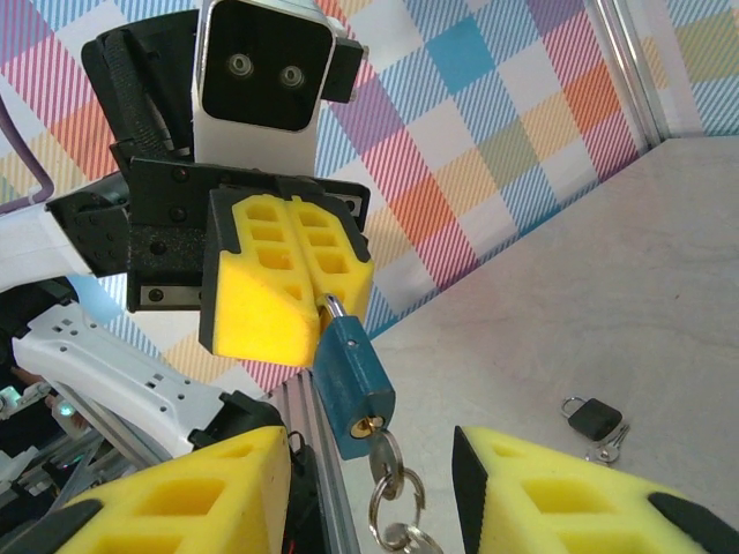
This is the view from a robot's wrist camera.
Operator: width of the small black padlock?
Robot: approx. 3.2 centimeters
